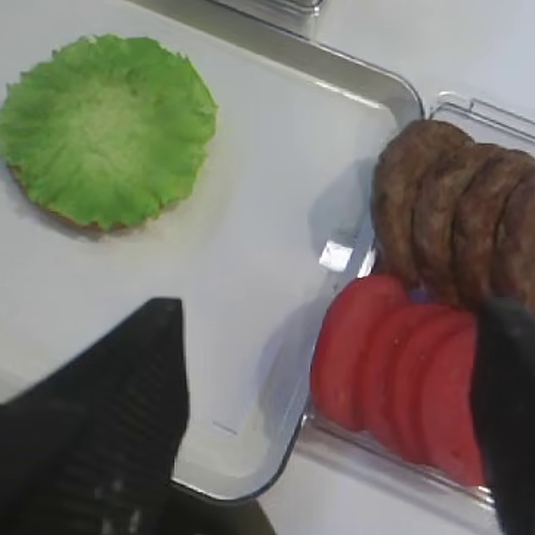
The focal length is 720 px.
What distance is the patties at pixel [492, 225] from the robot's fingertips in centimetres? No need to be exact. 26
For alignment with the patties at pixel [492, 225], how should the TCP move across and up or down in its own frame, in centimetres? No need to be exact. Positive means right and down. 8, 8
